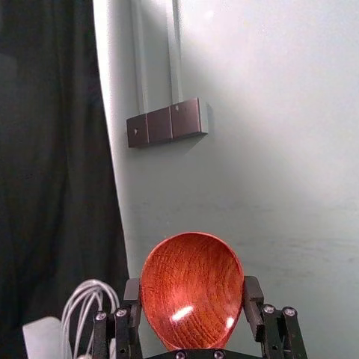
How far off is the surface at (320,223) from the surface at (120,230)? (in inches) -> 21.2 inches.
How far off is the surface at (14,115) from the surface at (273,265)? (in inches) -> 29.8 inches.
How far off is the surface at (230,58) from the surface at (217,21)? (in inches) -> 4.0 inches.
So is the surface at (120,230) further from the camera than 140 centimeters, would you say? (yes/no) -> No.
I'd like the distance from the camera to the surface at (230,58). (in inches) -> 28.1 inches.
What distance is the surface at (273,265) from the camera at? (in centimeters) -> 67.6 centimeters.
